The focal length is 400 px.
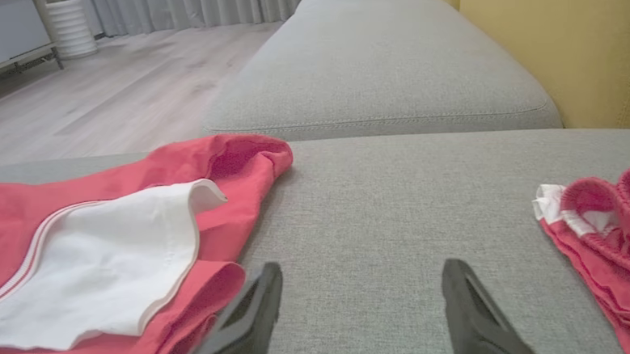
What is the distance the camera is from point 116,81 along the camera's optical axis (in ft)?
7.922

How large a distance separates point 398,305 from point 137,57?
3108 millimetres

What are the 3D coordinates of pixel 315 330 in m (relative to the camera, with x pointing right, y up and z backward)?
(0.000, -0.077, -0.191)

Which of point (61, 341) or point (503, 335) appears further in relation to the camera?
point (61, 341)

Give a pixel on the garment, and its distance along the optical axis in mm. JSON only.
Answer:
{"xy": [0, 241], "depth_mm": 270}

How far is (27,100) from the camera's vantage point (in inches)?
90.73

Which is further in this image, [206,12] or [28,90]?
[206,12]

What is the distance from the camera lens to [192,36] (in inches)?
136.60

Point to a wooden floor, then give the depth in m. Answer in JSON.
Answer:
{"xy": [104, 80], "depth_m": 2.478}

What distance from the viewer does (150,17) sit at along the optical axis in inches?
152.00

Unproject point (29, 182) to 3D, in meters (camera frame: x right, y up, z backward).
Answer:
(-0.274, -0.007, -0.410)

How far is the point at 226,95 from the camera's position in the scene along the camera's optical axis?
68.6 centimetres

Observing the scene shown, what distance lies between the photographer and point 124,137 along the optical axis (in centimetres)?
161.8

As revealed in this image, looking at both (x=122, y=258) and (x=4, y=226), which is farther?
(x=4, y=226)

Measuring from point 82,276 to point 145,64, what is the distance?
2.772m

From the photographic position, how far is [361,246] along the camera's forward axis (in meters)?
0.243

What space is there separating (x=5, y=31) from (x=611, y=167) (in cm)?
304.8

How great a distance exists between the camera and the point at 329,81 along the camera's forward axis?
0.644 m

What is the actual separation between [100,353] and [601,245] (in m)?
0.255
